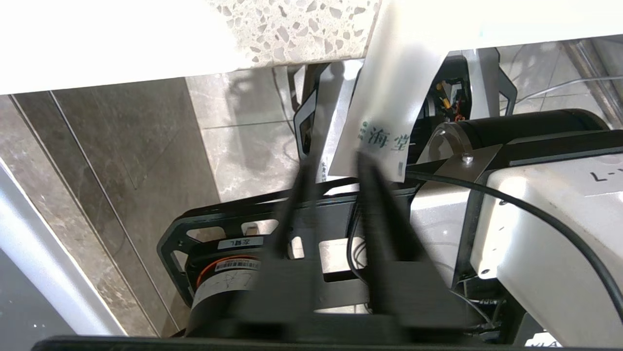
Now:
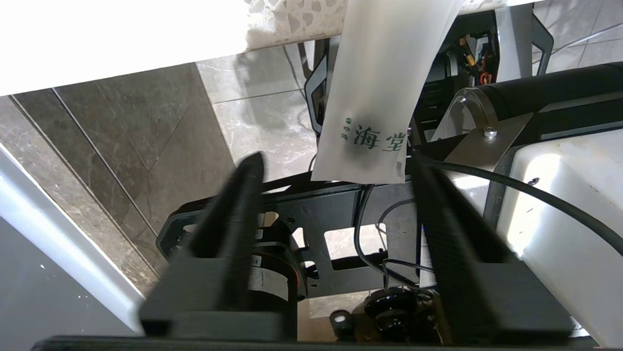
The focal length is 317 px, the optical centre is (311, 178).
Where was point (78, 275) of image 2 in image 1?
[50, 293]
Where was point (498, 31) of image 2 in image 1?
[470, 80]
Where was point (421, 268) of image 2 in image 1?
hidden
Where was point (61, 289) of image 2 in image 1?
[27, 308]
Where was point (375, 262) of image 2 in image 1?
[364, 274]
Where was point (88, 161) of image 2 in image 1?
[80, 173]
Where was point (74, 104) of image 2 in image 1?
[73, 117]
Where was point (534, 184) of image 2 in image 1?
[506, 201]
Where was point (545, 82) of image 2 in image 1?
[512, 121]
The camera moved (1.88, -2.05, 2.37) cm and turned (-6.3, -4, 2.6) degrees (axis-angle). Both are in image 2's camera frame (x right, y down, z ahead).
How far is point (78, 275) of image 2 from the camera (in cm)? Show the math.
In image 1: (50, 293)
Lens distortion: small
Corrected for the turn = (50, 293) rotated by (6.3, 4, -2.6) degrees = (97, 260)
Shift in x = 97 - 78 = 19 px
Pixels from centre = 97 - 311 = -214 px
Depth = (focal length · move right - pixels from centre · move ahead) / shift = (317 · 1.88 - (-214) · 2.37) / 19 = (595.96 - (-507.18)) / 19 = 1103.14 / 19 = 58.1 cm
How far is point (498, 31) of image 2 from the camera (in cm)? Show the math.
In image 1: (470, 80)
Lens distortion: small
Corrected for the turn = (470, 80) rotated by (6.3, 4, -2.6) degrees = (501, 27)
Shift in y = 27 - 31 = -4 px, too small to triangulate
Estimated depth ≈ 72.8 cm
